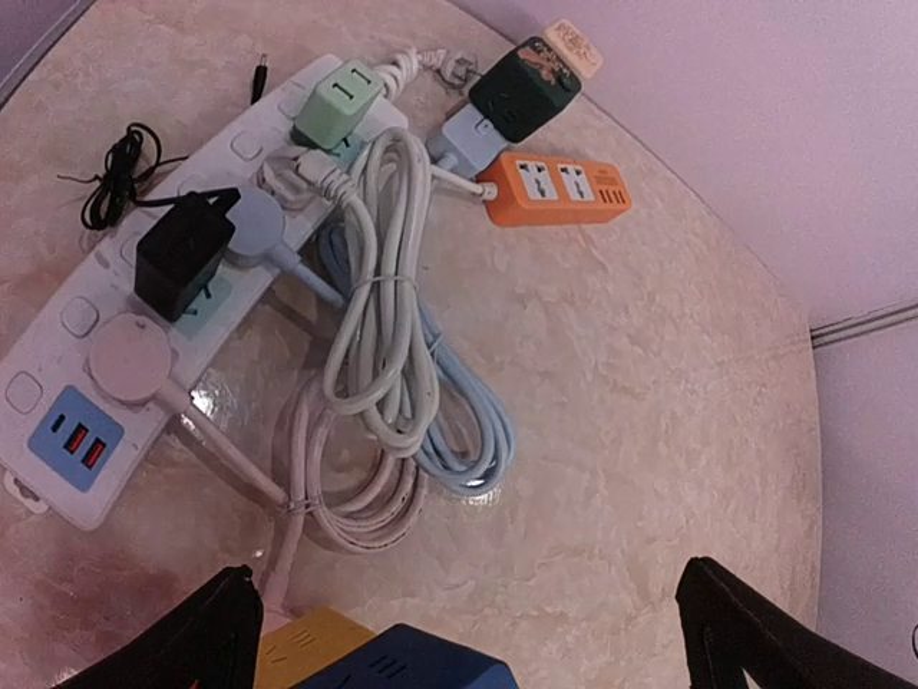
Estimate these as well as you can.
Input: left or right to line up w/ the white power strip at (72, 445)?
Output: left
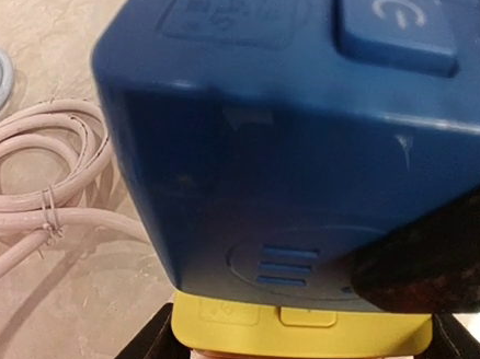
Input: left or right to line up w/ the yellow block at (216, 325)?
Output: left
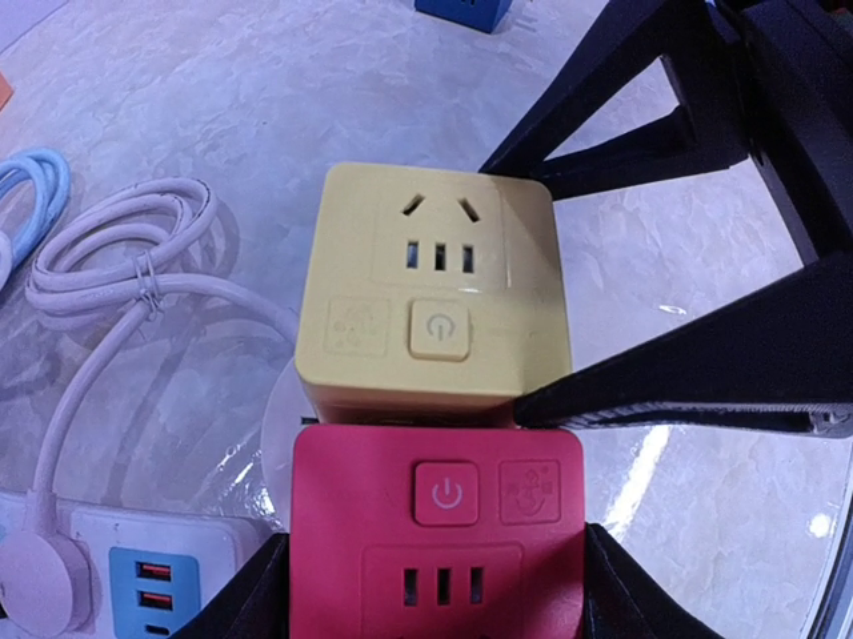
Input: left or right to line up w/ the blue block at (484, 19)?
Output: right
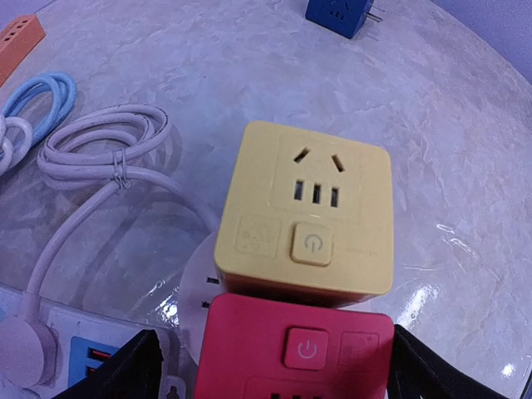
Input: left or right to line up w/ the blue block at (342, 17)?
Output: right
